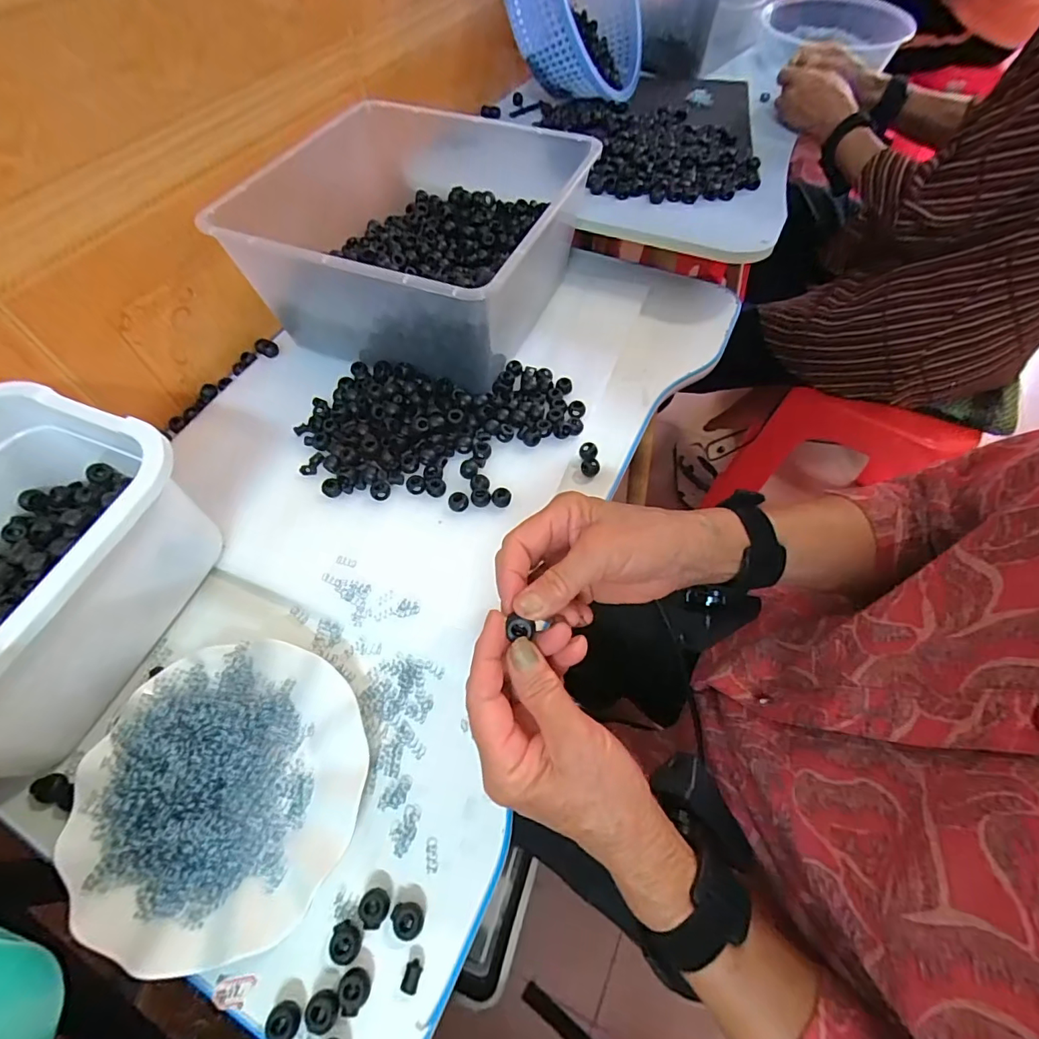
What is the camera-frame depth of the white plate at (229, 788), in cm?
32.3
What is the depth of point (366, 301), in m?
0.48
